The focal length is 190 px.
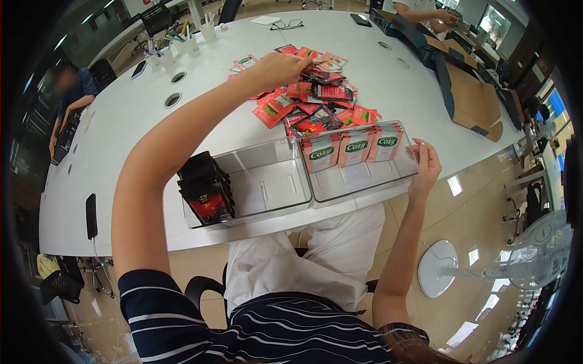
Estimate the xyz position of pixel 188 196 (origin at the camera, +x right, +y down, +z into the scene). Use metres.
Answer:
(-0.166, 0.024, 0.254)

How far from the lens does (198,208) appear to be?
26.5cm

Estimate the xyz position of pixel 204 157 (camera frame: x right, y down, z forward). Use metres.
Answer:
(-0.139, -0.036, 0.260)

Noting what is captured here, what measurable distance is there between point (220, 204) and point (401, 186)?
34.9 centimetres

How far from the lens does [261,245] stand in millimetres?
501

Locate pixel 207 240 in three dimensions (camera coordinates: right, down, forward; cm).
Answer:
(-17.1, 11.6, 32.3)

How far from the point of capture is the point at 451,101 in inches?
15.11

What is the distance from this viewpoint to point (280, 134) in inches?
15.10

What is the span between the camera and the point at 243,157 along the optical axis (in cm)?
35.0

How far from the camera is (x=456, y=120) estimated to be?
1.318 feet

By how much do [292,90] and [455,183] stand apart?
156.6 centimetres

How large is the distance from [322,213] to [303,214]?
0.035 m

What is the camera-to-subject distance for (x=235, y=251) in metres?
0.514

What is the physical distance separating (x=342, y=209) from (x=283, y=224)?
113 mm

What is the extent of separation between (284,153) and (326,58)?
0.363 meters

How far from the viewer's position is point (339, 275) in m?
0.429

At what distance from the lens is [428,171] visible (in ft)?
0.961
